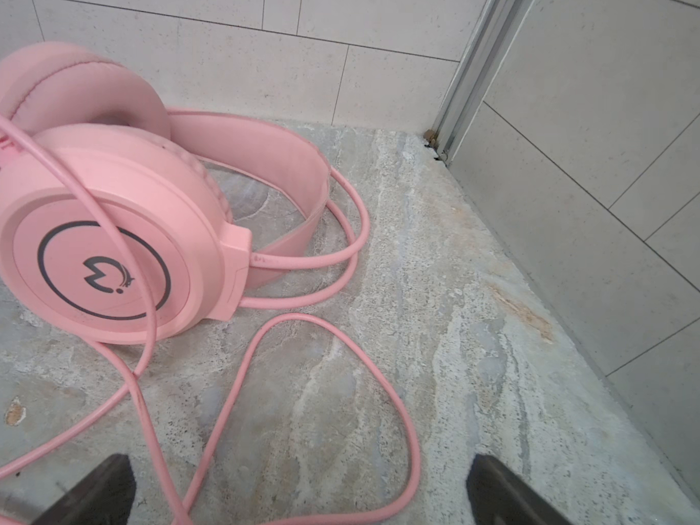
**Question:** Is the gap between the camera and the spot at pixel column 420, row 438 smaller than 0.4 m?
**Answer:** yes

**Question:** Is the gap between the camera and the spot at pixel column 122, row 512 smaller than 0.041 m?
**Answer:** no

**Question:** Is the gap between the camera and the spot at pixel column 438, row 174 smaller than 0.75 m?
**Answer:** yes

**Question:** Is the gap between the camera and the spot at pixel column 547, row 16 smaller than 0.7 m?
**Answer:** yes

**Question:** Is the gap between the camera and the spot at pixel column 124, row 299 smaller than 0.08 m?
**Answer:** no

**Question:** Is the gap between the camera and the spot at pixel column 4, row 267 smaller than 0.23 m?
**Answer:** yes

